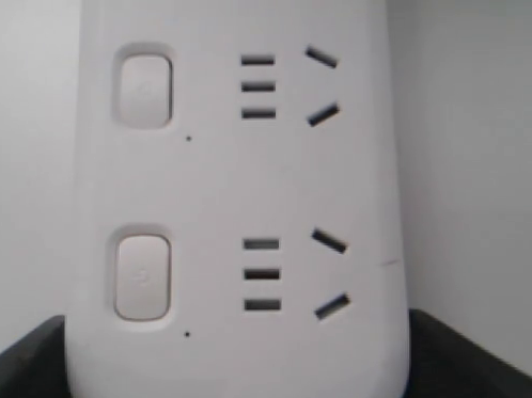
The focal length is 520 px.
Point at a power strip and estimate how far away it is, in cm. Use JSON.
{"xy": [238, 306], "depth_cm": 10.7}
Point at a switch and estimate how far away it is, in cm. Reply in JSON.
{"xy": [143, 255], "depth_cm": 11.0}
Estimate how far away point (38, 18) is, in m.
0.152
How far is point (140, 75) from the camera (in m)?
0.121
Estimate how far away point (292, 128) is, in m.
0.117
